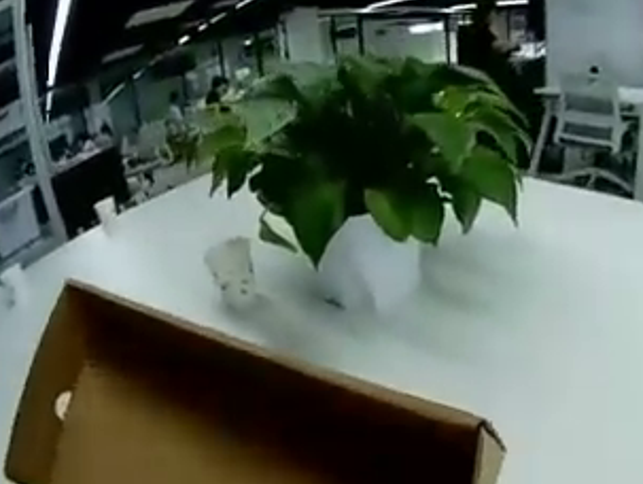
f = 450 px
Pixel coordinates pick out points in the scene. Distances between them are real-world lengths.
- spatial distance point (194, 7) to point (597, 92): 4.7 m
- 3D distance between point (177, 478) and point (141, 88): 5.9 m
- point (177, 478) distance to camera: 0.2 m
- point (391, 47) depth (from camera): 5.5 m
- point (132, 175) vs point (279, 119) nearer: Point (279, 119)
